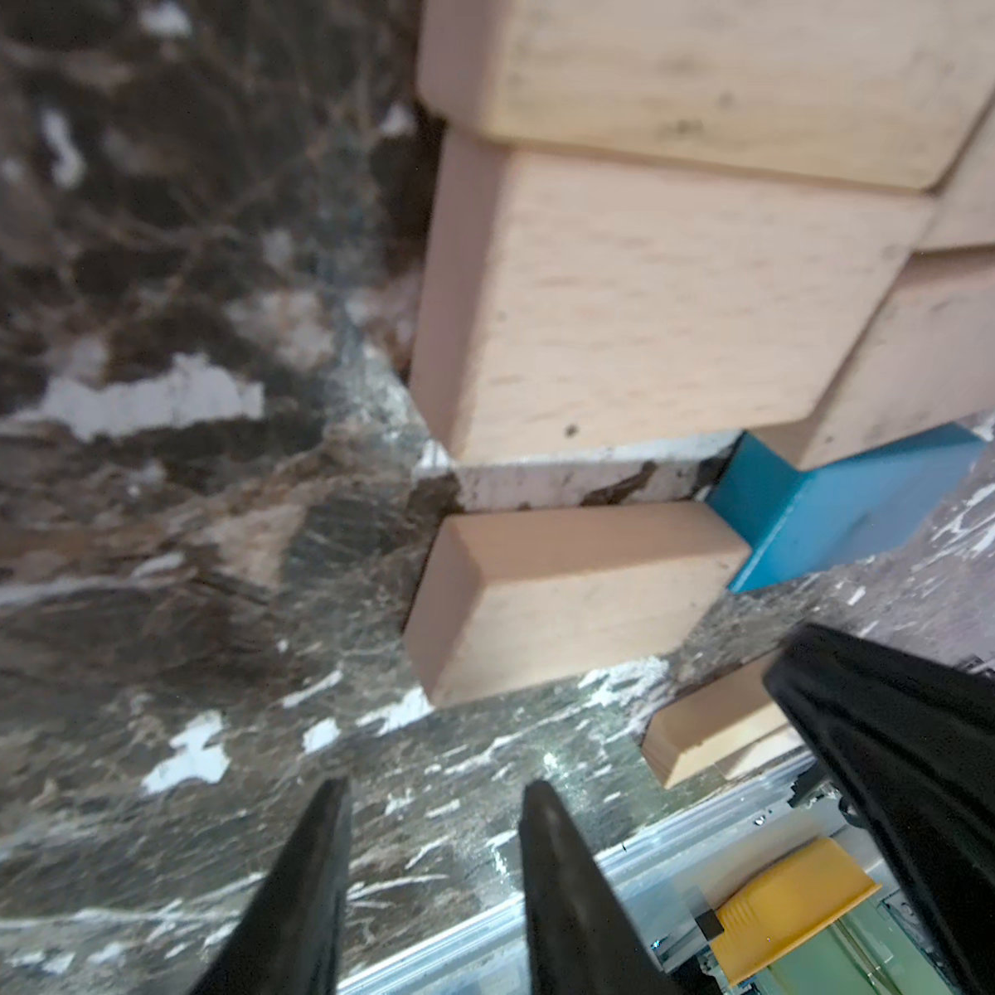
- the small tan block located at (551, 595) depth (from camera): 0.09 m
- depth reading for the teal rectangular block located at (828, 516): 0.11 m
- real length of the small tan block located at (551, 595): 0.06 m
